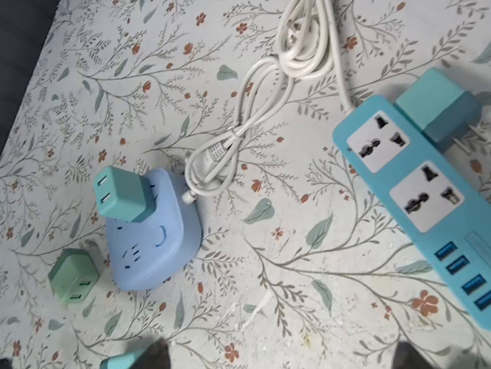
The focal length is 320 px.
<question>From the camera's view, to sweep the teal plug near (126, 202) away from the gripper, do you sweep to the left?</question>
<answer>Yes</answer>
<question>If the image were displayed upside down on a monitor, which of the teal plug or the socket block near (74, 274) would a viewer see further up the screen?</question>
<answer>The socket block</answer>
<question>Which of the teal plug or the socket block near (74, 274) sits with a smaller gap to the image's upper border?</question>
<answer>The teal plug</answer>
